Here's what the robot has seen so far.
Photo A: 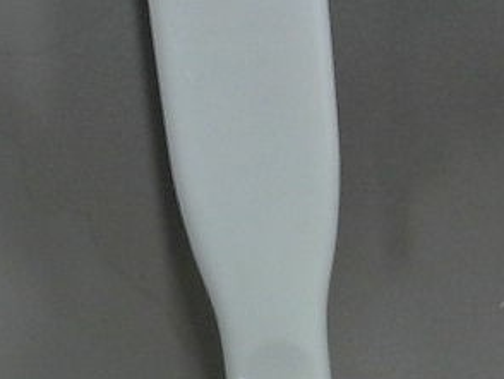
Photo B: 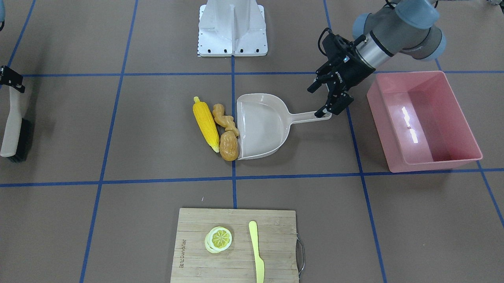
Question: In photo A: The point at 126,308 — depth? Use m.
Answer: 0.234

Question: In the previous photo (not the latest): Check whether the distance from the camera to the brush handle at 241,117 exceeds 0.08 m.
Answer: yes

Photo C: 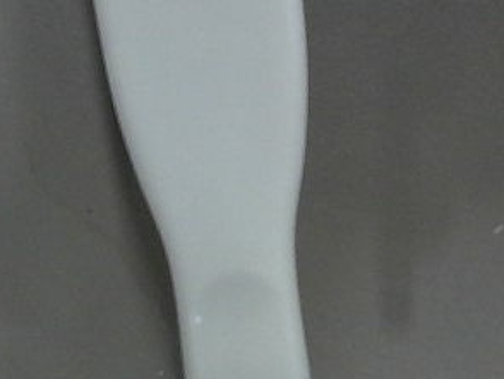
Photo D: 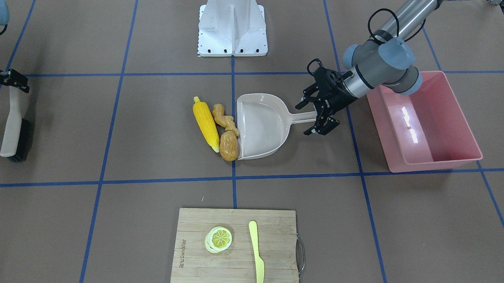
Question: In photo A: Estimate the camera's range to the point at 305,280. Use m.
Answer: 0.188

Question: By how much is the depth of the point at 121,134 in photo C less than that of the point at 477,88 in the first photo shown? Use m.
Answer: 0.032

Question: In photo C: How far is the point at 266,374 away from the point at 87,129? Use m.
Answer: 0.075

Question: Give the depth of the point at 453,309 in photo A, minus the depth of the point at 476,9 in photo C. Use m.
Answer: 0.040

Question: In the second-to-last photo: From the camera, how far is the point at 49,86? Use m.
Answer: 0.195

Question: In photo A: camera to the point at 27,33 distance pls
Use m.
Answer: 0.221

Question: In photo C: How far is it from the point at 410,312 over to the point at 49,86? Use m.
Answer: 0.111

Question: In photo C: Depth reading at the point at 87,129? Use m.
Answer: 0.198

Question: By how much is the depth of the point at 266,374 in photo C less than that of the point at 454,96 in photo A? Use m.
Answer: 0.057

